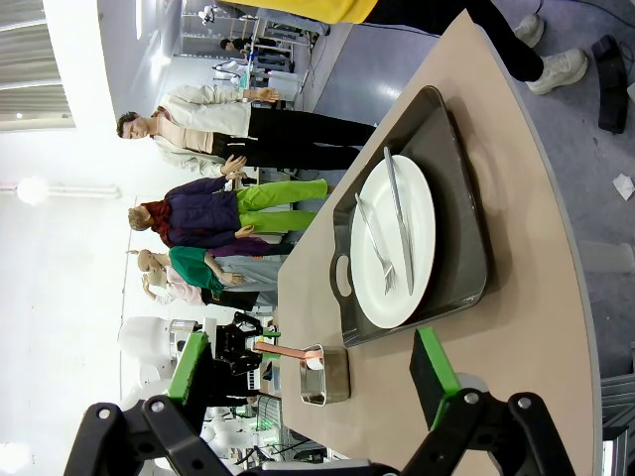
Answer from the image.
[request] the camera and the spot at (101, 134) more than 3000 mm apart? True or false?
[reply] true
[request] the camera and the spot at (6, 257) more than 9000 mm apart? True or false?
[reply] false
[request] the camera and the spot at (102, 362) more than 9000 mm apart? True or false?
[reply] false
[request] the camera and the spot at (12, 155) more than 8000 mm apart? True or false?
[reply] false
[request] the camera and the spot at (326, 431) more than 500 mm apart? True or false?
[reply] true
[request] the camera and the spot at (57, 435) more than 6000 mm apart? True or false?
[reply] false
